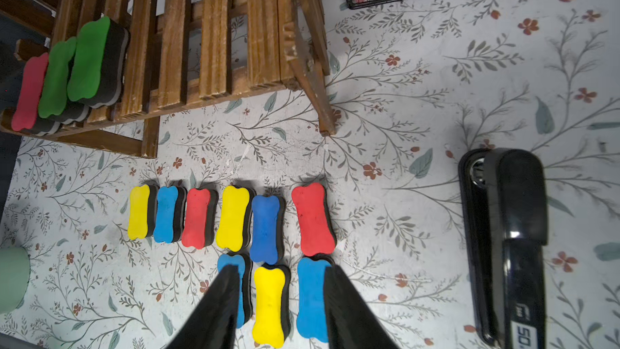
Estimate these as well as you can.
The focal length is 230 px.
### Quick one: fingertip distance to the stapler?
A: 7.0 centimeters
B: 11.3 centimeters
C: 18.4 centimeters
C

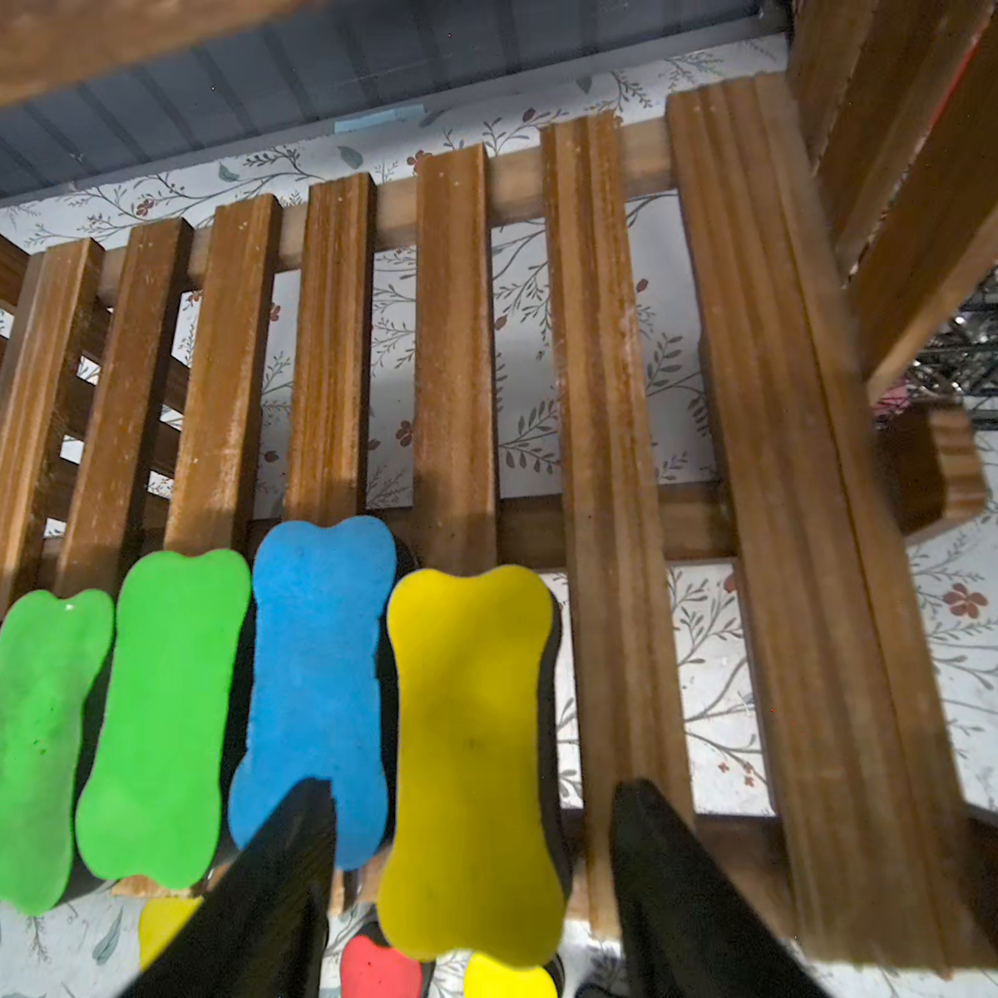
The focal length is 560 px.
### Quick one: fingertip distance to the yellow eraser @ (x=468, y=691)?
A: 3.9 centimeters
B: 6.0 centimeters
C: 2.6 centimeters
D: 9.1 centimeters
C

